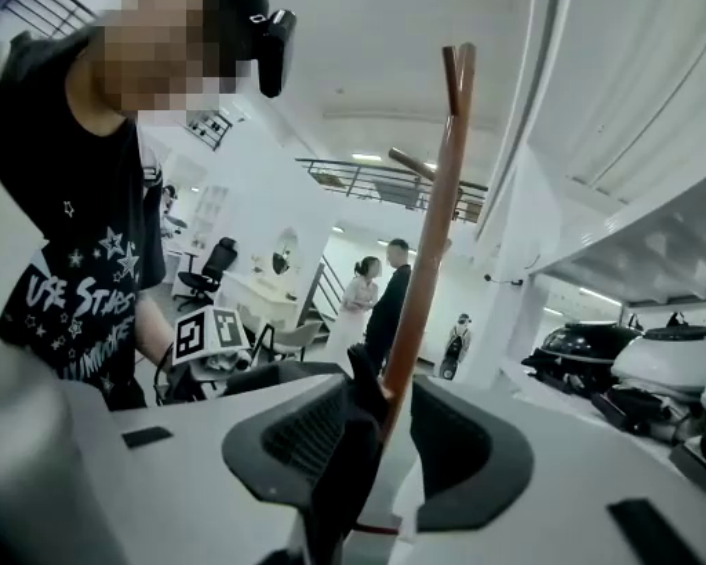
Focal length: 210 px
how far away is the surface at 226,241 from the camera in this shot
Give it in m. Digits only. 3.03
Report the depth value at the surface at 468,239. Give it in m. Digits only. 3.49
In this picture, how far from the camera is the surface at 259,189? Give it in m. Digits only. 3.01
